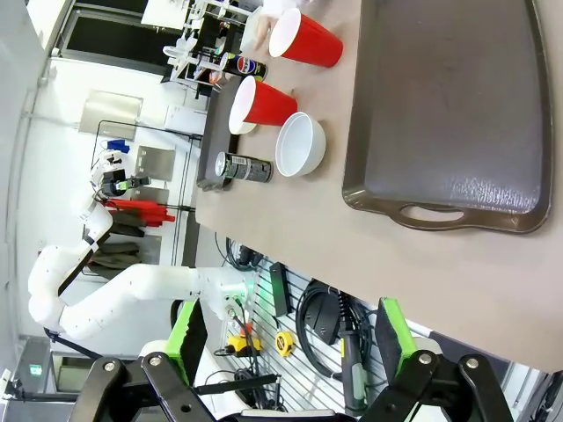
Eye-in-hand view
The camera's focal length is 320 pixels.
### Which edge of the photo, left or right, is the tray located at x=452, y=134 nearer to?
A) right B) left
A) right

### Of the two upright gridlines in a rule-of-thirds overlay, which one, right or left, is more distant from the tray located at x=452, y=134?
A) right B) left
B) left

